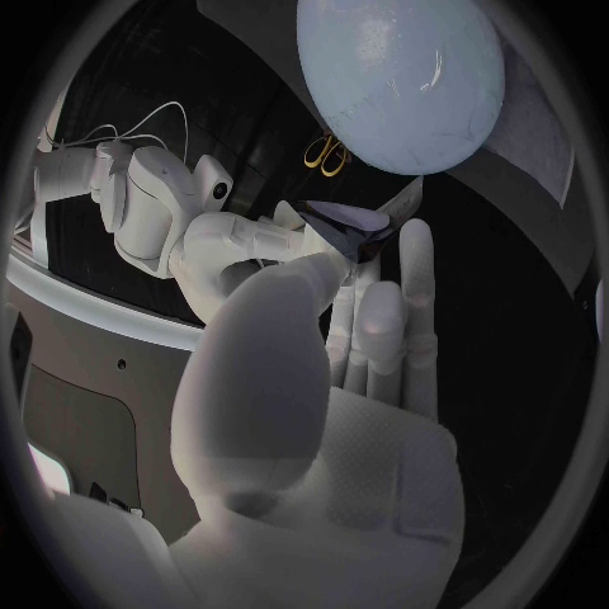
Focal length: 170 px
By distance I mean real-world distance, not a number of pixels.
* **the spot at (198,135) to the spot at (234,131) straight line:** 22.1 centimeters
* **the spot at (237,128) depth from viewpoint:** 80.4 centimeters
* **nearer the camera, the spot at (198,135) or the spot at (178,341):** the spot at (198,135)
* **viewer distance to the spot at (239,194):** 106.7 centimeters
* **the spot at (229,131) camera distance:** 79.5 centimeters
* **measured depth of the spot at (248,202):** 112.5 centimeters
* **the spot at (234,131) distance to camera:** 80.6 centimeters
